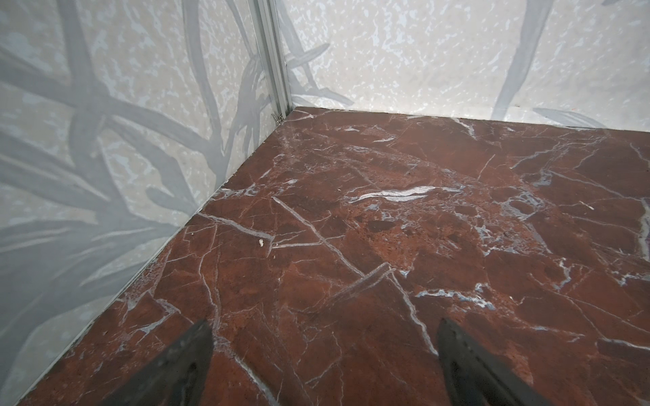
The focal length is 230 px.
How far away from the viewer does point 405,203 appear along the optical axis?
0.820ft

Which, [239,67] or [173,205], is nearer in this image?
[173,205]

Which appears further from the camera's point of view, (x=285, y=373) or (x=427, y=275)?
(x=427, y=275)

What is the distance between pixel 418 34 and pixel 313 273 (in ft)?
1.19

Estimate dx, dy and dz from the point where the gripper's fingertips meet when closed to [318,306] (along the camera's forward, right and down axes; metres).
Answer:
(0.090, -0.004, 0.028)

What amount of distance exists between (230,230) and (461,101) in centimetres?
40.2

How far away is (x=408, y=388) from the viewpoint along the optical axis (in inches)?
5.65

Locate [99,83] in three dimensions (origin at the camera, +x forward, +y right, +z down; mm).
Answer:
(219, -217, -106)

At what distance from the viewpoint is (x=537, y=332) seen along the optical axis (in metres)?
0.16

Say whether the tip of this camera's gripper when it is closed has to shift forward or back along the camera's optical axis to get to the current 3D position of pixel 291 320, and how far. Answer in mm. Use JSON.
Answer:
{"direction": "forward", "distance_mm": 84}

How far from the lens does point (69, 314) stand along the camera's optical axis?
0.23 metres

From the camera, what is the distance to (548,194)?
0.781 feet

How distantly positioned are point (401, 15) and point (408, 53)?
50 mm

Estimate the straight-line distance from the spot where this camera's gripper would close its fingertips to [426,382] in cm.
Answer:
10.0

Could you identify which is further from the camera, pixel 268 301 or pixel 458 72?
pixel 458 72

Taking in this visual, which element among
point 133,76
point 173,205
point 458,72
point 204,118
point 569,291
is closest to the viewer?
point 569,291

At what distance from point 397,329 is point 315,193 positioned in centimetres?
15.9

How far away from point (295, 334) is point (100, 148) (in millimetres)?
255

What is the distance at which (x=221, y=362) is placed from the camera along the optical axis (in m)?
0.16

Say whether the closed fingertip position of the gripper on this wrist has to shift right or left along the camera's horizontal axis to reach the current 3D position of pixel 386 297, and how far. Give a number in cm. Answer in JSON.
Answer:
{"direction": "right", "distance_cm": 5.1}

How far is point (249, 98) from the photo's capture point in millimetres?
412

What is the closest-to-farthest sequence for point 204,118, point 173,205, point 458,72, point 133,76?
point 133,76 → point 173,205 → point 204,118 → point 458,72

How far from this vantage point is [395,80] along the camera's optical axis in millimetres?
395

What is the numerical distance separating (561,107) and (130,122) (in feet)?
1.89

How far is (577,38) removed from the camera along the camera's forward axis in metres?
0.29

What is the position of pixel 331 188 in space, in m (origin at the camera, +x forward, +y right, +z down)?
(0.277, 0.009, -0.015)

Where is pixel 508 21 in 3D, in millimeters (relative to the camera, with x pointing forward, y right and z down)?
(304, 247, -226)
